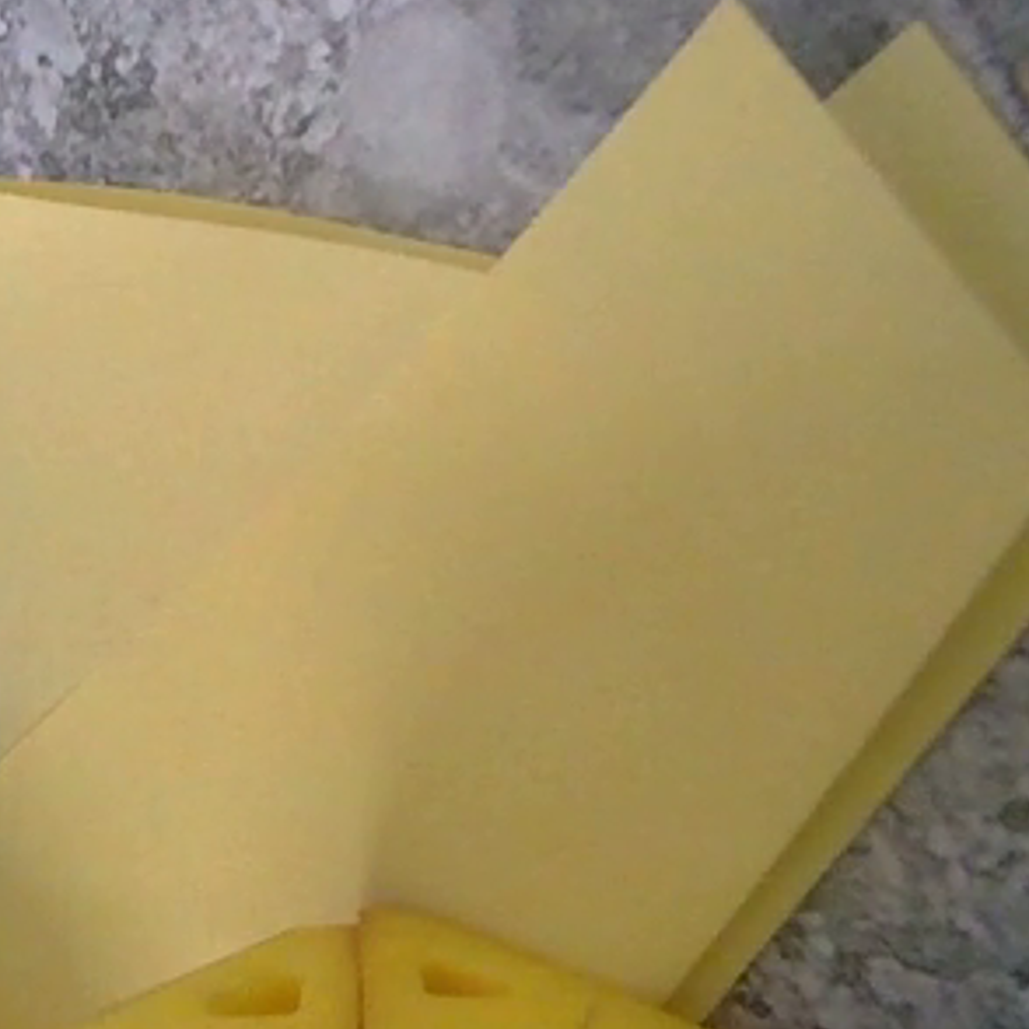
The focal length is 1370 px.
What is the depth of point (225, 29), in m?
0.089
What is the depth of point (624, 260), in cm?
6.8
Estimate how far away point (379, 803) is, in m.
0.087
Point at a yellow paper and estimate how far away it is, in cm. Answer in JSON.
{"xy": [540, 659], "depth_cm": 7.6}
